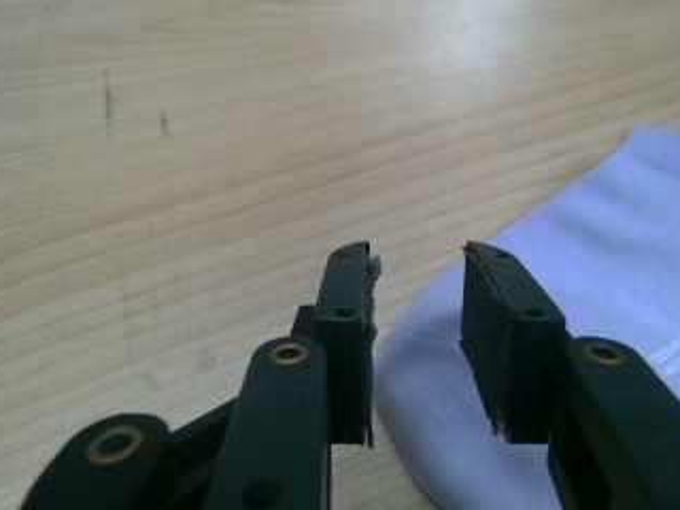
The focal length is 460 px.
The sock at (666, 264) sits 14.2 centimetres from the camera.
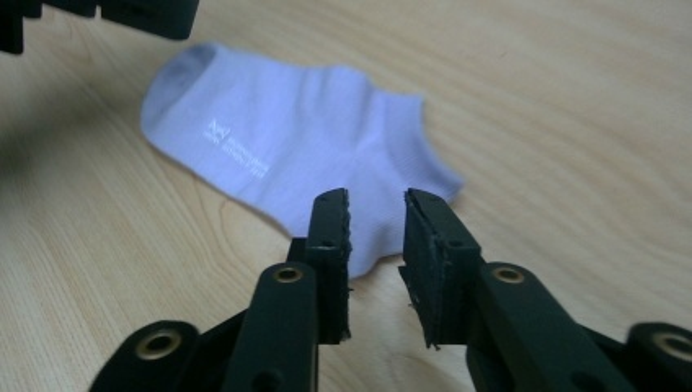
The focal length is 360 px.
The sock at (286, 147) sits 16.9 centimetres from the camera.
